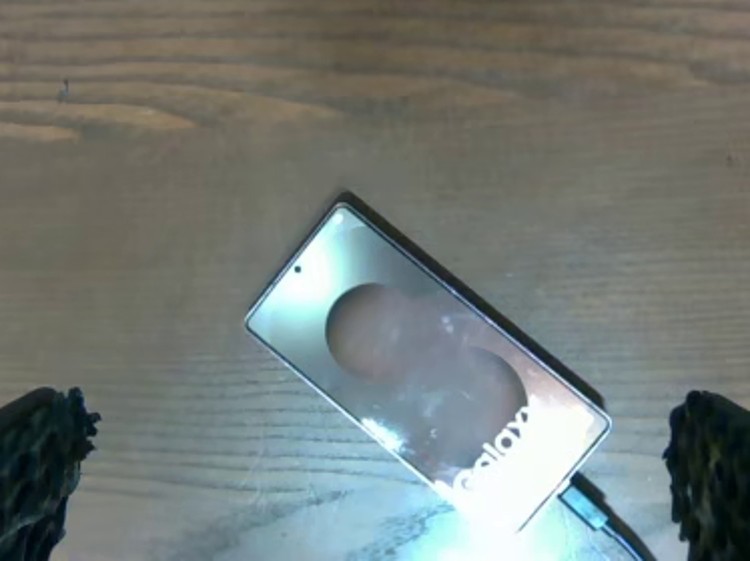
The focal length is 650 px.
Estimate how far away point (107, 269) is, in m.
0.321
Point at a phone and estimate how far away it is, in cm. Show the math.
Position in the image: (384, 333)
Edges: (294, 256), (564, 483)
Span in the image = sqrt((564 - 294)^2 + (483 - 256)^2) = 353 px
Physical span: about 16.2 cm
Depth = focal length * physical span / span in the image = 650 * 16.2 / 353 = 29.8 cm
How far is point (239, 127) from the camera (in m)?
0.319
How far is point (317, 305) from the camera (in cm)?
30.5
